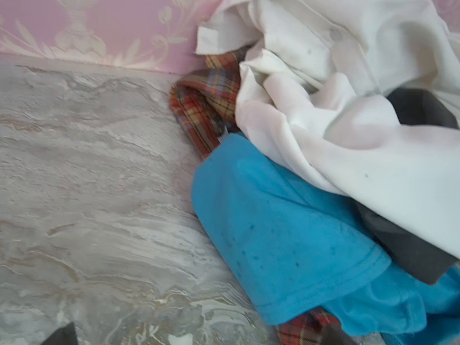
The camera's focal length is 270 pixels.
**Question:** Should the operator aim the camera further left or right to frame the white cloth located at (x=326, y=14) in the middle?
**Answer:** right

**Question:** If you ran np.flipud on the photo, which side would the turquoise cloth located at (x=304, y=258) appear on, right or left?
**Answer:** right

